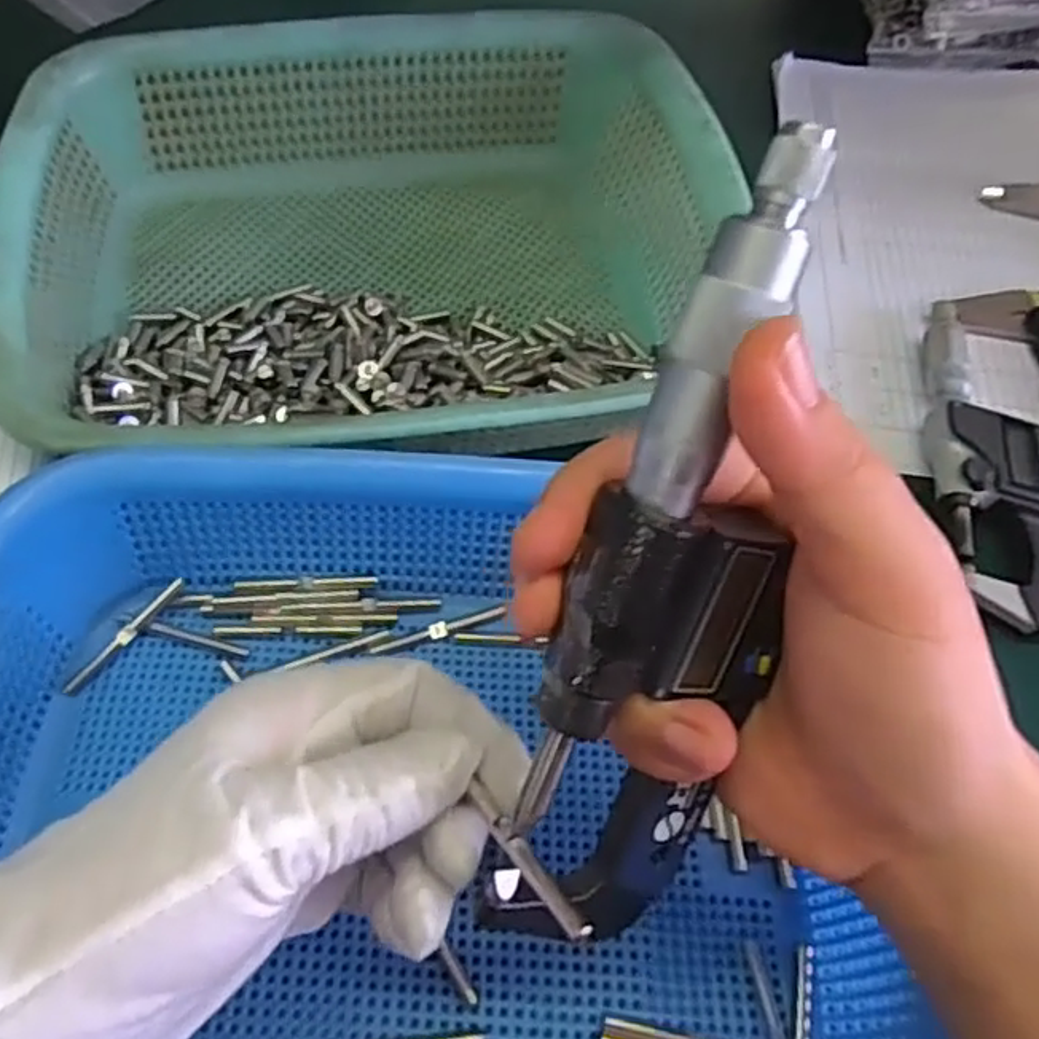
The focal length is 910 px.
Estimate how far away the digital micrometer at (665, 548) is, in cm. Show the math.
Endpoints: (803, 123), (588, 938)
Real size ≈ 17.2 cm
Size in pixels = sqrt((803 - 588)^2 + (938 - 123)^2) = 843 px
Depth = focal length * real size / size in pixels = 910 * 17.2 / 843 = 18.6 cm
